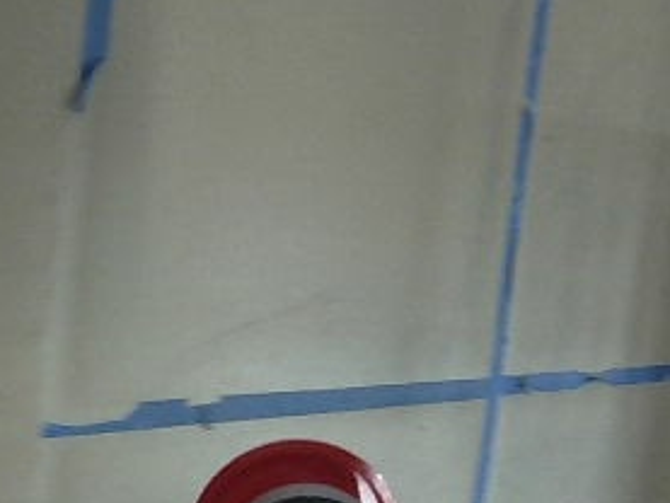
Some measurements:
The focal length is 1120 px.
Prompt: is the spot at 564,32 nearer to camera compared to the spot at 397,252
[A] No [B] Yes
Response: A

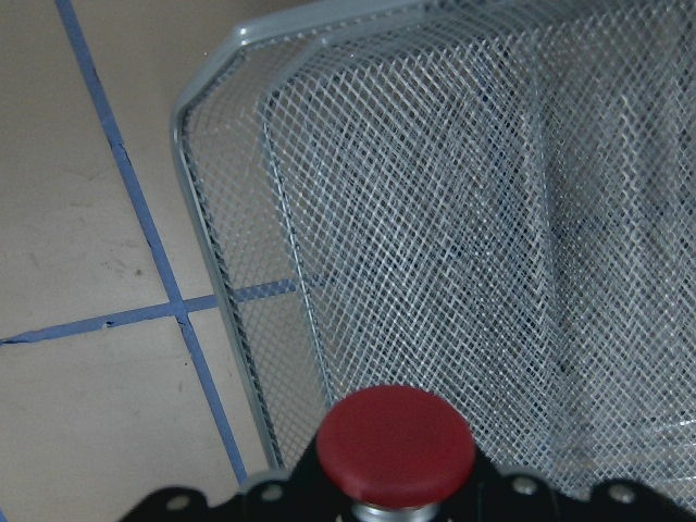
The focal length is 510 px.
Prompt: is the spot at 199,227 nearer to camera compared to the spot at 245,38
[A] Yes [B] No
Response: B

